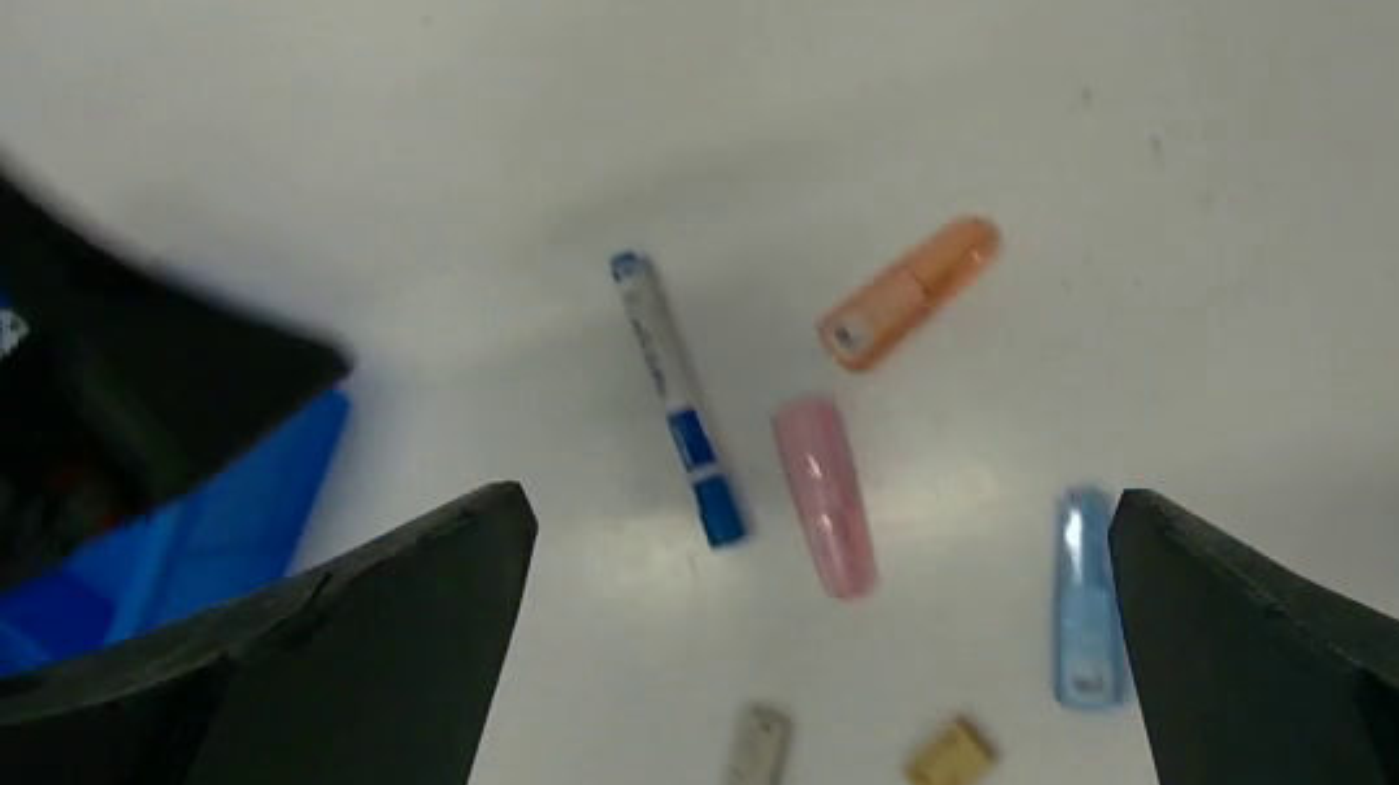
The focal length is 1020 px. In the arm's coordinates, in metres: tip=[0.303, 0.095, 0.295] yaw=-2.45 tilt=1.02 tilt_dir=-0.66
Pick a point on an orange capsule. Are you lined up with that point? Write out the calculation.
Orange capsule: pixel (898, 300)
Where the gripper would land if lowered vertically: (1075, 504)
Error right in the picture ≈ -0.071 m
Error up in the picture ≈ 0.085 m
Picture right, in the arm's axes = (cos(yaw), sin(yaw)) = (cos(-2.45), sin(-2.45)) = (-0.770, -0.638)
Picture up, in the arm's axes = (-sin(yaw), cos(yaw)) = (0.638, -0.770)
Move = error right × picture right + error up × picture up = -0.071 × (-0.770, -0.638) + 0.085 × (0.638, -0.770) = (0.109, -0.020) m
Goal = tip + move = (0.303, 0.095) + (0.109, -0.020) = (0.412, 0.075) m
Distance to move = √(0.109² + (-0.020)²) = 0.111 m
Lined up (within 0.02 m)? 0.111 ≥ 0.02, so no
